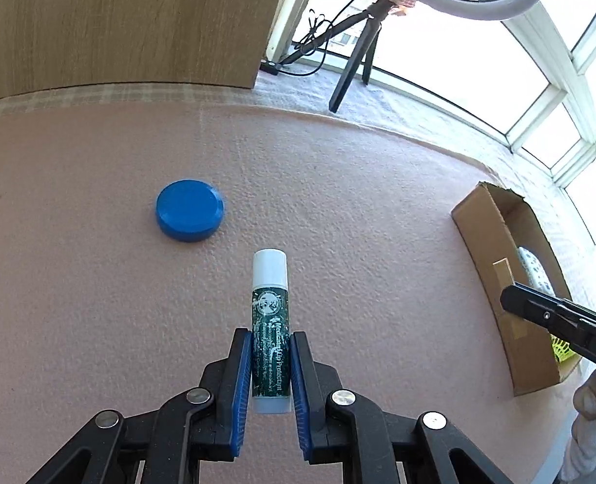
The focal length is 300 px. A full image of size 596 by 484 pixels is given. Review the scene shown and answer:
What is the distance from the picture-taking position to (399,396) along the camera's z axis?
194 mm

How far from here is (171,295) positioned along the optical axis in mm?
174

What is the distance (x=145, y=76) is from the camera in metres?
0.277

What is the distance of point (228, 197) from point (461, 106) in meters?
0.730

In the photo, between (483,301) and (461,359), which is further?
(483,301)

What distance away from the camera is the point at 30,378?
108 millimetres

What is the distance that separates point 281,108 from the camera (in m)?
0.333

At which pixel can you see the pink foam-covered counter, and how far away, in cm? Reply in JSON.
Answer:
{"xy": [49, 317], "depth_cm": 13.2}

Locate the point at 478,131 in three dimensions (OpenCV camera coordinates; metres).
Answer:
(0.513, -0.314, 0.694)

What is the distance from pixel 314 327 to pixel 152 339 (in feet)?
0.349

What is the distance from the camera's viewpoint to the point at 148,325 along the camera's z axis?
6.23 inches

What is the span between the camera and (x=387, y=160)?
35.7cm

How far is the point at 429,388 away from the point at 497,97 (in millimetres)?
825

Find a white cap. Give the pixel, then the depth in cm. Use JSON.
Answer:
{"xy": [270, 270], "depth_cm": 12.9}

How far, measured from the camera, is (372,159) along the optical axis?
34.2 centimetres

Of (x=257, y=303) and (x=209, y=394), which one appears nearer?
(x=209, y=394)

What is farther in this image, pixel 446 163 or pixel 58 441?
pixel 446 163

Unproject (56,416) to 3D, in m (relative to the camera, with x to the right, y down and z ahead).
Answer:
(-0.133, 0.096, 0.105)

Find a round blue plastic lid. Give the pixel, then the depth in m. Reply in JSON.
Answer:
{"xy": [189, 215], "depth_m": 0.196}

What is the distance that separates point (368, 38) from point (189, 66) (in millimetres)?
238
